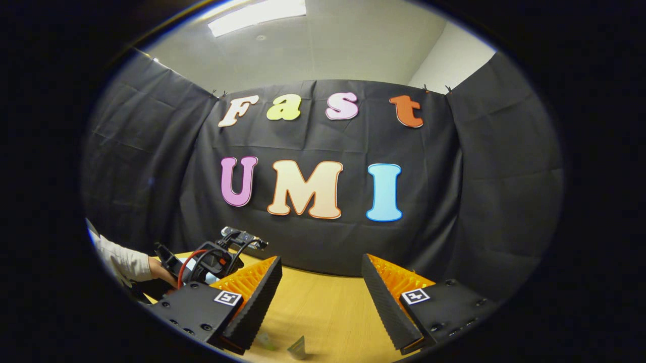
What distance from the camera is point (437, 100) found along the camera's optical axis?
29.15 inches

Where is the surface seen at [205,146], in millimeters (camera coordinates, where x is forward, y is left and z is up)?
(923, 878, 330)

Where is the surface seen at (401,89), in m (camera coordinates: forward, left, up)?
(0.802, -0.525, 0.740)

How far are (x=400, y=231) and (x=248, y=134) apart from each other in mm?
1055

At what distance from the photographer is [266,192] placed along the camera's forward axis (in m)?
0.788

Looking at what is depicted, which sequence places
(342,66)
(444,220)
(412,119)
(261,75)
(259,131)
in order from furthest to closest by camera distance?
1. (261,75)
2. (342,66)
3. (259,131)
4. (412,119)
5. (444,220)

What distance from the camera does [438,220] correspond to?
0.634m

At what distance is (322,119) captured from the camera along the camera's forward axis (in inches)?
33.10

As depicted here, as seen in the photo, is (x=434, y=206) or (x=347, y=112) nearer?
(x=434, y=206)

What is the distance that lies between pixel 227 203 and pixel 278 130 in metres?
0.572

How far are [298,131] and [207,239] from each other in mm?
986

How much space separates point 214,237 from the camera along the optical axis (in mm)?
806

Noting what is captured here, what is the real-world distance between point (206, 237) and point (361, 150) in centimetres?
114.5

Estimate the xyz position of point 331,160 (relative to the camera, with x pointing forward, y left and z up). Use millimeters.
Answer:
(782, -37, 146)

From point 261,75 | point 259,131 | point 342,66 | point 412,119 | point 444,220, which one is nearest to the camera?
point 444,220

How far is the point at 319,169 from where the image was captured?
0.779 m

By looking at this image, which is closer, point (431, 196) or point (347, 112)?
point (431, 196)

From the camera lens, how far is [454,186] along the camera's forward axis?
0.636m

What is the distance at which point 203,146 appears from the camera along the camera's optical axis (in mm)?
927

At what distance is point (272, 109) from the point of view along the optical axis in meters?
0.909

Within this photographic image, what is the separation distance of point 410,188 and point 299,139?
63.9 cm

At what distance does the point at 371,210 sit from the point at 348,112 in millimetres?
628

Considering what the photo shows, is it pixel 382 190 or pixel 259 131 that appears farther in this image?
pixel 259 131
